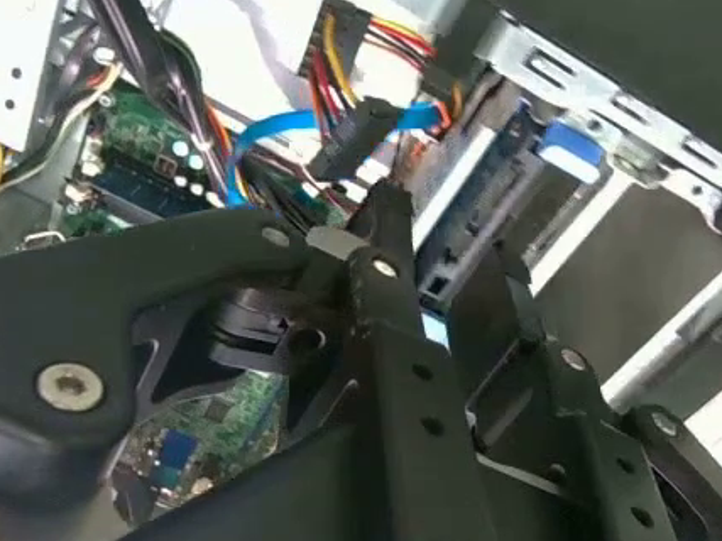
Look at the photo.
Between the point at (508,14) and the point at (418,109), the object deeper in the scene is the point at (418,109).
In this image, the depth of the point at (127,151) is roughly 36.2 centimetres.
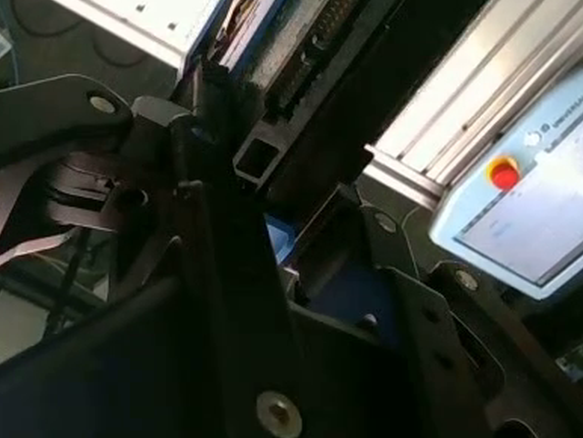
Between the point at (180,340) and the point at (162,35), the object deeper in the scene is the point at (162,35).
In this image, the depth of the point at (533,85) is roughly 70.8 centimetres.
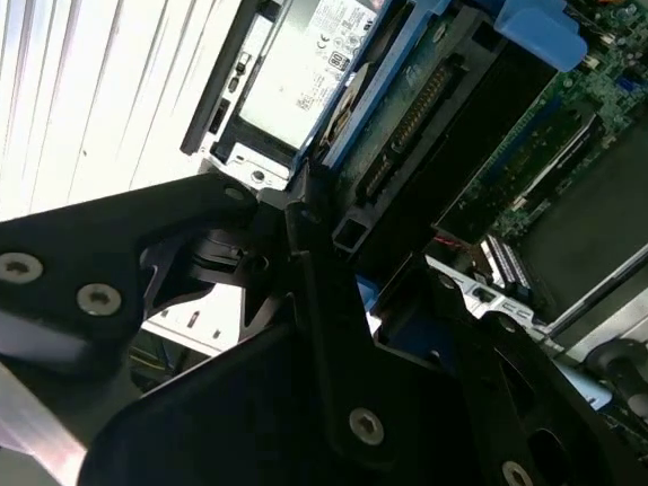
Between the point at (619,53) and the point at (314,224), the object deeper in the scene is the point at (619,53).
In this image, the depth of the point at (148,7) is roughly 41.4 centimetres.
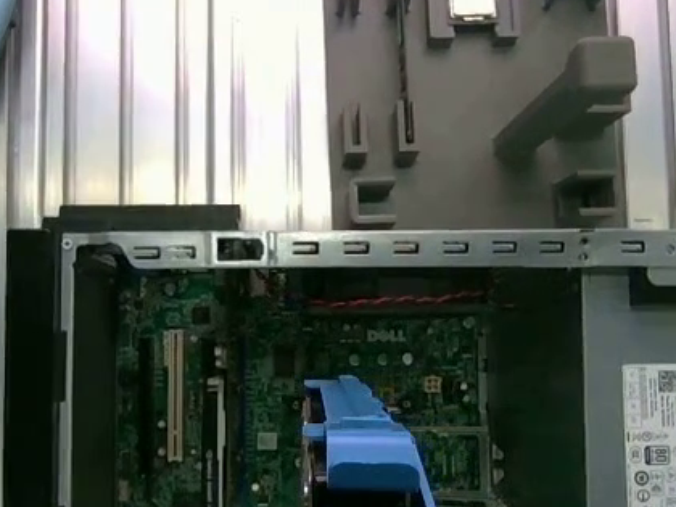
Between the point at (87,166) and the point at (403,298), the object deeper in the scene is the point at (87,166).
In this image, the depth of the point at (504,82) is roughly 47.4 centimetres.
